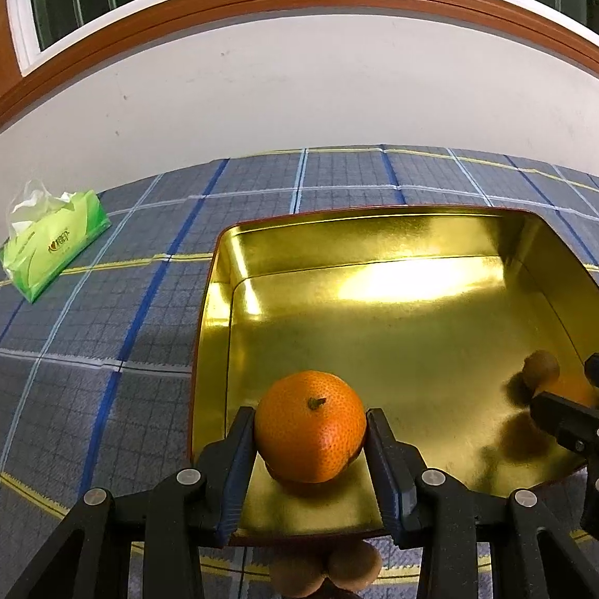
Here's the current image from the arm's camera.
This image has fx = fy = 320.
If the small brown fruit located at (355, 564) and the green tissue pack swapped places, which way would the green tissue pack have to move across the image, right or left?
Options: left | right
right
If the small brown fruit located at (355, 564) rolls and bumps the green tissue pack, does the green tissue pack get pushed right or left as the camera sees it?
Options: left | right
left
